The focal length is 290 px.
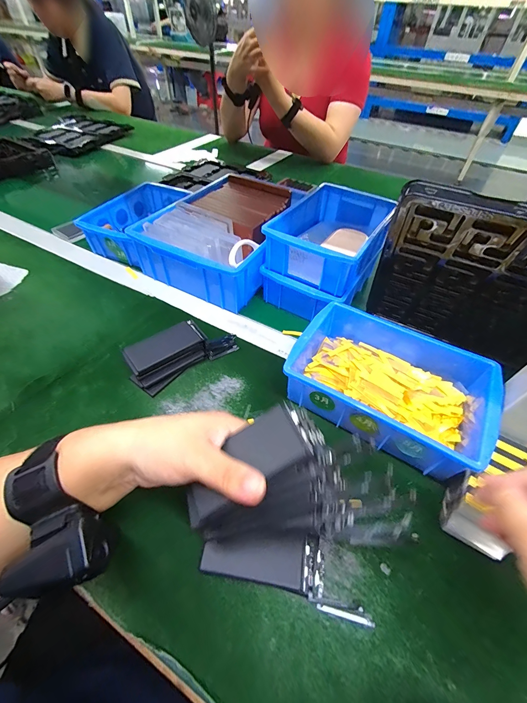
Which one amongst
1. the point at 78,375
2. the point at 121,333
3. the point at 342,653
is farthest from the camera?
the point at 121,333

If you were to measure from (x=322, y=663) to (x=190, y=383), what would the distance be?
0.899ft

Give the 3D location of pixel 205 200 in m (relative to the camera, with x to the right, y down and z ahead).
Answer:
(-0.107, -0.277, 0.538)

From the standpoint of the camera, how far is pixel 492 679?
8.10 inches

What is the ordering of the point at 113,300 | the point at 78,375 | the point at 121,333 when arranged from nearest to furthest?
1. the point at 78,375
2. the point at 121,333
3. the point at 113,300

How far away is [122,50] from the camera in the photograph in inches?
48.46

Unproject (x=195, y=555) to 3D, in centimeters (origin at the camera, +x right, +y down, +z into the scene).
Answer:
(-5.8, 17.4, 25.0)

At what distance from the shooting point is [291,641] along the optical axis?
0.714ft

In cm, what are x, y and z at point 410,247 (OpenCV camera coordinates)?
(14.8, -10.4, 29.5)

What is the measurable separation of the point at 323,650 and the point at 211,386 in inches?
10.00

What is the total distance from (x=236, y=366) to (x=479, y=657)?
332mm

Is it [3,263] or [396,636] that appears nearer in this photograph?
[396,636]

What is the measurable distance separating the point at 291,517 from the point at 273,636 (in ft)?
0.335

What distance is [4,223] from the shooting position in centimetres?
62.7

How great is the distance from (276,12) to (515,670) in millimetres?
1333

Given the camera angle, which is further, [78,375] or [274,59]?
[274,59]

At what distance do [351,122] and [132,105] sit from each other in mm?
1061

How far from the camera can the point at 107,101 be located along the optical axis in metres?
1.274

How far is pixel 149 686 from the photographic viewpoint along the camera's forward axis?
0.857ft

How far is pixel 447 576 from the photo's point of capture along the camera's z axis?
0.808 ft

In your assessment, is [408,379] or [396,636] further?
[408,379]

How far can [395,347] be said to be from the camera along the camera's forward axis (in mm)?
371

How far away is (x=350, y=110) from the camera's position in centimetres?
85.1
